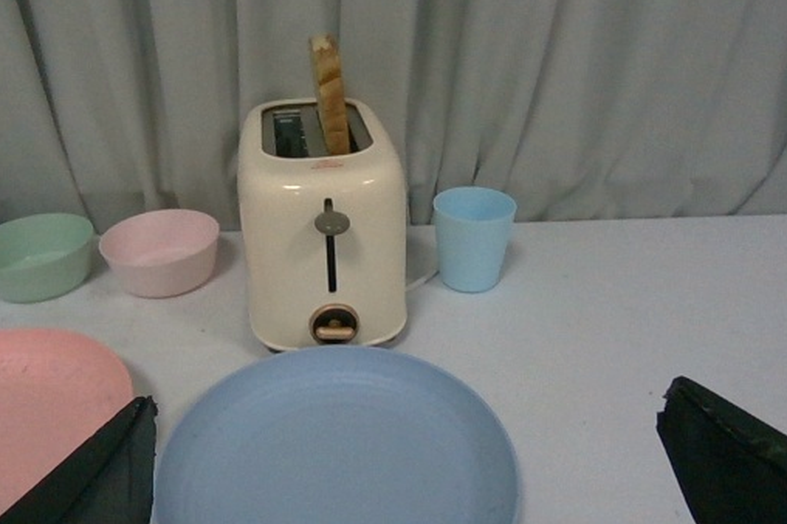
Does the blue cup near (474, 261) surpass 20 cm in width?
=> nope
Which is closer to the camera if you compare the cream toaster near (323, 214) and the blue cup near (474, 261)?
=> the cream toaster
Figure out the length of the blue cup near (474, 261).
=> 10.9 cm
